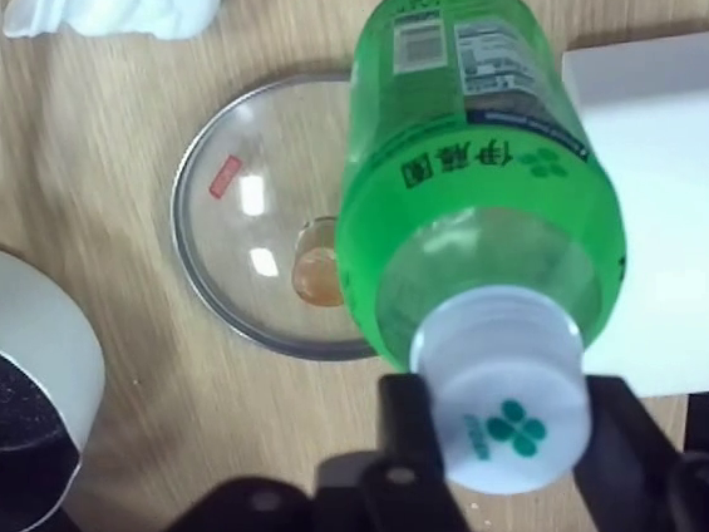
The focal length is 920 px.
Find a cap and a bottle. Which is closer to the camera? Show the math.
Cap: pixel (497, 345), depth ≈ 16.1 cm
Bottle: pixel (479, 217), depth ≈ 18.3 cm
Depths: 16.1 < 18.3
Answer: cap
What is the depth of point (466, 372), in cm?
15.9
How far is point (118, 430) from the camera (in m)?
0.591
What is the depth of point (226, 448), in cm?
59.6
